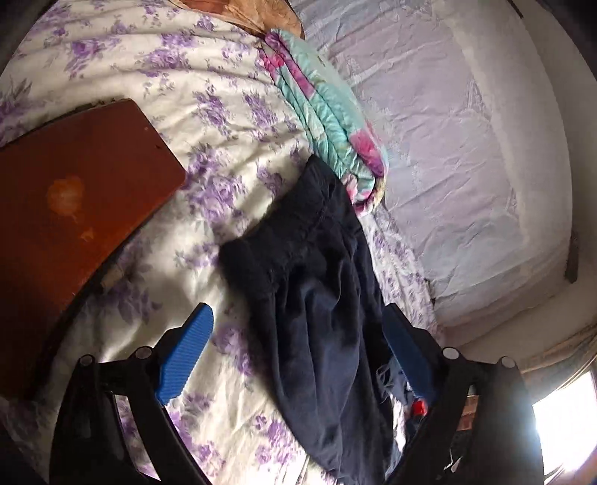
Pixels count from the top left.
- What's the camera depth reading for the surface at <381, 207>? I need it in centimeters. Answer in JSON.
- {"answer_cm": 79.2}
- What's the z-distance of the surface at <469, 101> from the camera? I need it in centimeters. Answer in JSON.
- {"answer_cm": 51.6}
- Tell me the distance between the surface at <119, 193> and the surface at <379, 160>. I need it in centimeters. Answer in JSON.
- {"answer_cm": 42.3}
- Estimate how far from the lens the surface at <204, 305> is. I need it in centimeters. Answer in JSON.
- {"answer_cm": 10.2}
